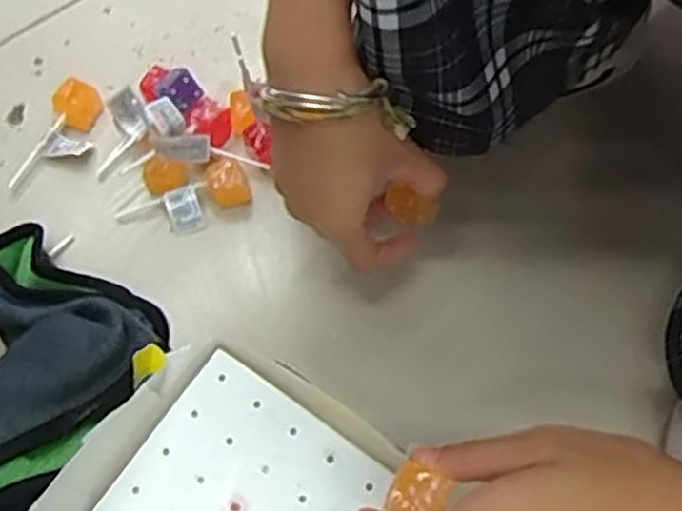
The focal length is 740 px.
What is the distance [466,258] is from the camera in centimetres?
48.0

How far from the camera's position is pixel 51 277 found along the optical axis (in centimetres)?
44.9

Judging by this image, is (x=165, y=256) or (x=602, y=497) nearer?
(x=602, y=497)

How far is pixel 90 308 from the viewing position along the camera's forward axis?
1.388 feet

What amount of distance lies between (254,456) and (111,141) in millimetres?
253

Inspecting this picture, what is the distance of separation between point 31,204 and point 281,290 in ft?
0.607

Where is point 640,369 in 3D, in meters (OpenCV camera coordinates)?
(0.177, 0.068, 0.448)

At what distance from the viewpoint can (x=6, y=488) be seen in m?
0.355

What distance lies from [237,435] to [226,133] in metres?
0.222

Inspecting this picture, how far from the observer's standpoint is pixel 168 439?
0.393 metres

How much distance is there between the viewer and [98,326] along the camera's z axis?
0.413 m

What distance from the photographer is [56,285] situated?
17.59 inches

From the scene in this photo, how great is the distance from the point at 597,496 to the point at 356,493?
0.138m

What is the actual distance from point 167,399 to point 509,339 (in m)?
0.206

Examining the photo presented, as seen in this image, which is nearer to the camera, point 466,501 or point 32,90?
point 466,501

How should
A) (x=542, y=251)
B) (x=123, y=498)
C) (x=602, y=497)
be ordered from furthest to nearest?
(x=542, y=251), (x=123, y=498), (x=602, y=497)

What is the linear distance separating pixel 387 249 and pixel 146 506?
19.2cm

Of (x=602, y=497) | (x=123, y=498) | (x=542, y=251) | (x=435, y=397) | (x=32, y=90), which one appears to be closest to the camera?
(x=602, y=497)

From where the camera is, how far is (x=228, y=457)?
390 mm

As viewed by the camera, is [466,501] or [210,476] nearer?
[466,501]

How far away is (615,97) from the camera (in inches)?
21.14

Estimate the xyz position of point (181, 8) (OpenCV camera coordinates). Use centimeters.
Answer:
(-12.5, -19.3, 57.4)

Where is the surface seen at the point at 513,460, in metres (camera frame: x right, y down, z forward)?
(0.069, 0.082, 0.299)
